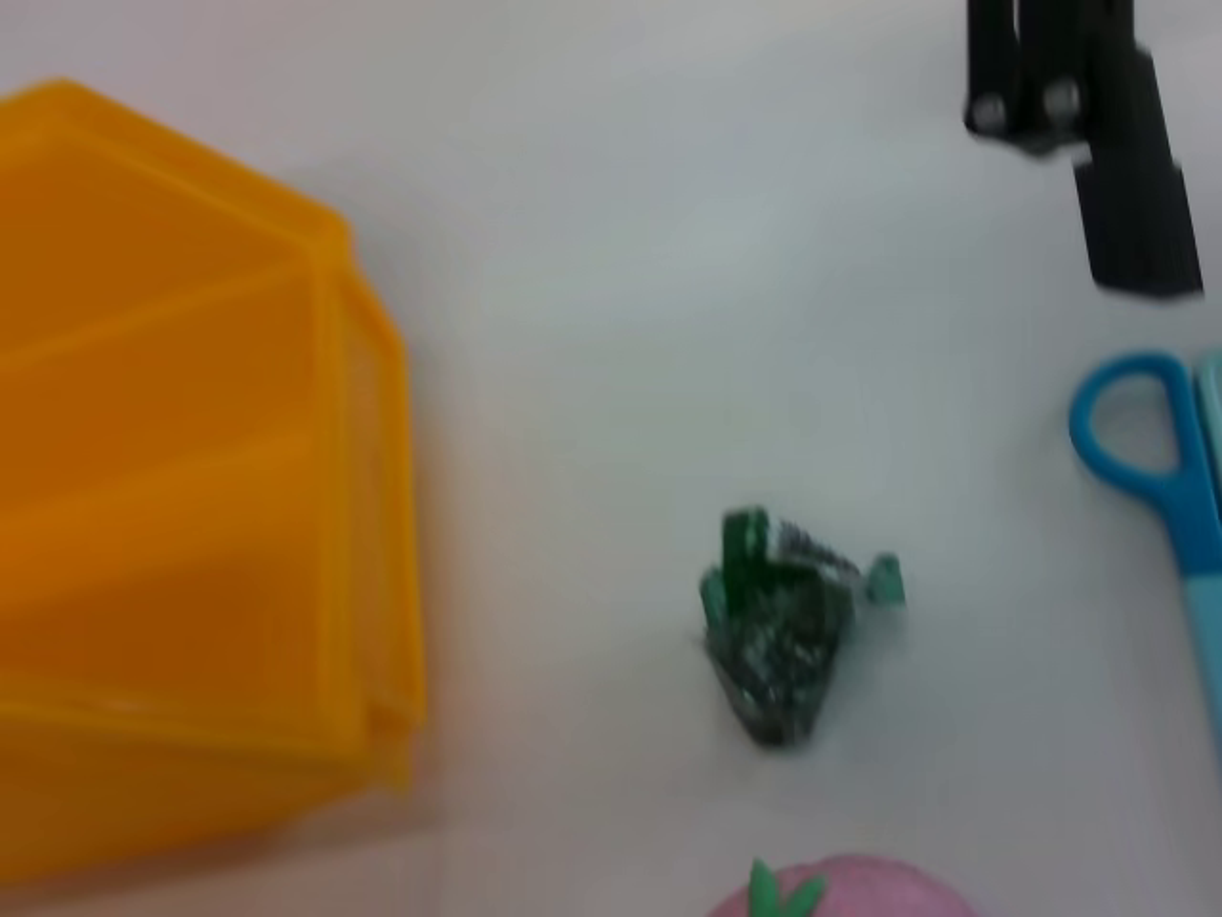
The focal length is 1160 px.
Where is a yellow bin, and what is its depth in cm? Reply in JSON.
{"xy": [214, 669], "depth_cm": 31.3}
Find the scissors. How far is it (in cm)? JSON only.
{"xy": [1180, 495], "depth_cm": 25.1}
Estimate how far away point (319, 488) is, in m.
0.252
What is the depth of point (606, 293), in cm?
33.5
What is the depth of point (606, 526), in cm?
29.9
